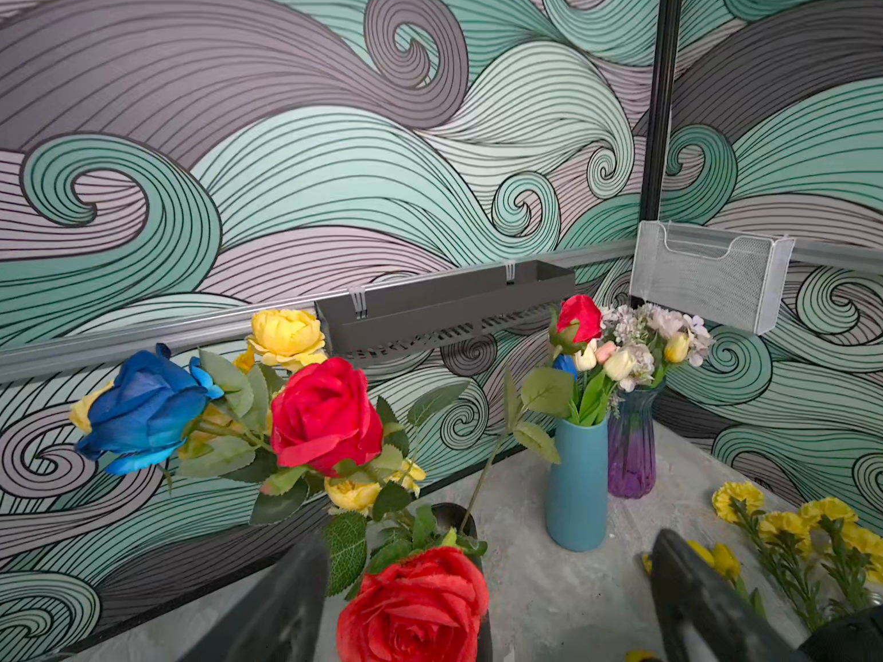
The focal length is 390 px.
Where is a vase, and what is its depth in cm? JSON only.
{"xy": [577, 476], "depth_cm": 57.8}
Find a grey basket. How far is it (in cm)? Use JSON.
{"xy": [719, 278], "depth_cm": 70.0}
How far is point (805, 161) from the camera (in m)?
0.629
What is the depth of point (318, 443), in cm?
18.2
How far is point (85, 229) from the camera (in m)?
0.440
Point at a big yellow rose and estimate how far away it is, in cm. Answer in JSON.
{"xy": [286, 340], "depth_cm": 29.7}
